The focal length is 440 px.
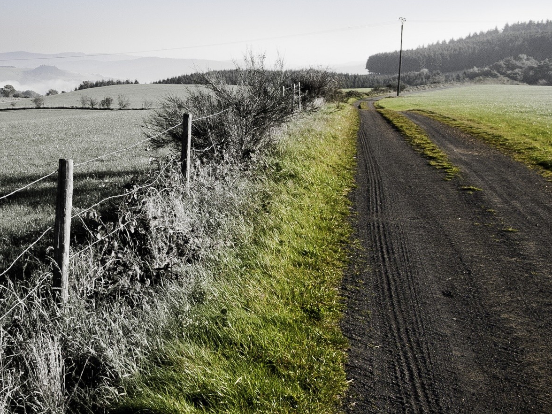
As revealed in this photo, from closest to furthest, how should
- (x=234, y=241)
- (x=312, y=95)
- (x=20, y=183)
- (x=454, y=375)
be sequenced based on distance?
(x=454, y=375) < (x=234, y=241) < (x=20, y=183) < (x=312, y=95)

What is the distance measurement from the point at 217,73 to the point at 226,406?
1155cm

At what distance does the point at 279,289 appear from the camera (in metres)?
4.89

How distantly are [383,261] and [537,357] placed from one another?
2.33 meters

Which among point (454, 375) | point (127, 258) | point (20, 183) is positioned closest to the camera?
point (454, 375)

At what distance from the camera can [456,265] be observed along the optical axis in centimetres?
553

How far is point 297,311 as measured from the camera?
4514 millimetres

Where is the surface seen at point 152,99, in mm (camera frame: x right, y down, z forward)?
(-20144, -17778, 73822)

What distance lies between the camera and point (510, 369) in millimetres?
3501

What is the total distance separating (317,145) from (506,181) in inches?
229

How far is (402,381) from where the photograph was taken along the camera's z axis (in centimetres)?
347

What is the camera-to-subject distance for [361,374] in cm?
358

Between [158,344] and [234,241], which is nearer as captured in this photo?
[158,344]

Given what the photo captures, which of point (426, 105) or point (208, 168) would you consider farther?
point (426, 105)

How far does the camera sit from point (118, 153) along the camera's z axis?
19733mm

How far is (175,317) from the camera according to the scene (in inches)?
171

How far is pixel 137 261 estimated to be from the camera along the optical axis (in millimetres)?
5262

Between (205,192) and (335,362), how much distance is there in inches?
175

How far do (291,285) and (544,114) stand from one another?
26768 mm

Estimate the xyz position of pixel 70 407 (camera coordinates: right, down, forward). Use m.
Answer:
(-1.52, 1.49, 3.54)

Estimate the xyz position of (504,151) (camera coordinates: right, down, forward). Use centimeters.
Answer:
(752, -181, 1385)

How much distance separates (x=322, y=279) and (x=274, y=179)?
4.65 metres
